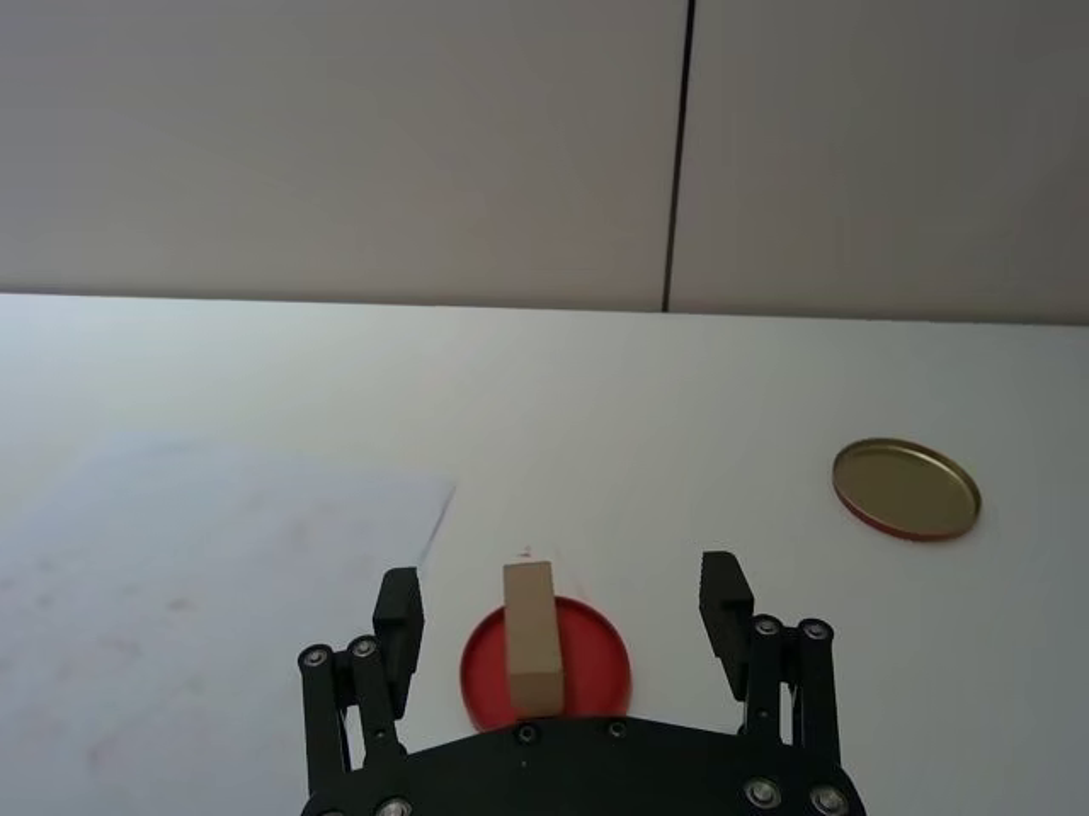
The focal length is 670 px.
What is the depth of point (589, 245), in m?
0.44
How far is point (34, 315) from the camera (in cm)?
48.1
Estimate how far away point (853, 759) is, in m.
0.23
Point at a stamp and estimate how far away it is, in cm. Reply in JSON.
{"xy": [531, 638], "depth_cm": 22.9}
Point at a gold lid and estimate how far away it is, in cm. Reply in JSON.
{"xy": [906, 487], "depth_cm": 32.6}
